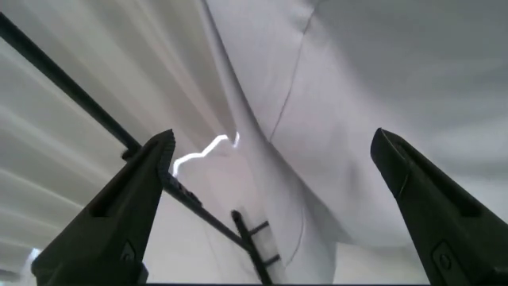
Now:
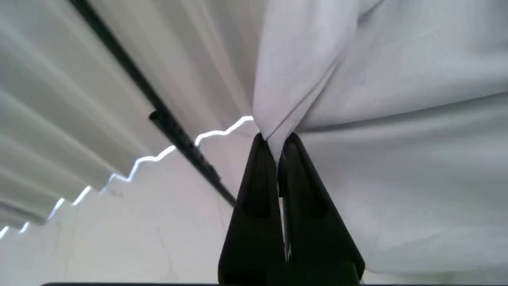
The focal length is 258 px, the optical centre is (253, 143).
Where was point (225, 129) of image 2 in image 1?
[201, 151]
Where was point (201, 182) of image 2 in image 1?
[184, 208]
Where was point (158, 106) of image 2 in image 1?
[129, 144]
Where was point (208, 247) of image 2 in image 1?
[199, 274]
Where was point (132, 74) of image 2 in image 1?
[100, 117]
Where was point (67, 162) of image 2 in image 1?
[38, 209]
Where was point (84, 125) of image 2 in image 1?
[54, 168]
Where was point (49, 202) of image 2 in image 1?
[21, 255]
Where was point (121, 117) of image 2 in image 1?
[93, 154]
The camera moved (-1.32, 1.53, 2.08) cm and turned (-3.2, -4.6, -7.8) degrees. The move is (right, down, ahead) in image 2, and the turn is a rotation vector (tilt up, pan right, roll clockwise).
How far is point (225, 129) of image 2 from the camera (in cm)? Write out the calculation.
Same point in image 1: (201, 151)
Lens distortion: small
Without the rotation = (201, 151) rotated by (3.2, 4.6, 7.8) degrees = (223, 131)
Disparity in x = 223 - 225 = -2 px, too small to triangulate
Depth by eye ≈ 141.4 cm
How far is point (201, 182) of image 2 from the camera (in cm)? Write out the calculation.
Same point in image 1: (184, 208)
Lens distortion: small
Without the rotation = (184, 208) rotated by (3.2, 4.6, 7.8) degrees = (199, 184)
Disparity in x = 199 - 201 = -2 px, too small to triangulate
Depth by eye ≈ 126.3 cm
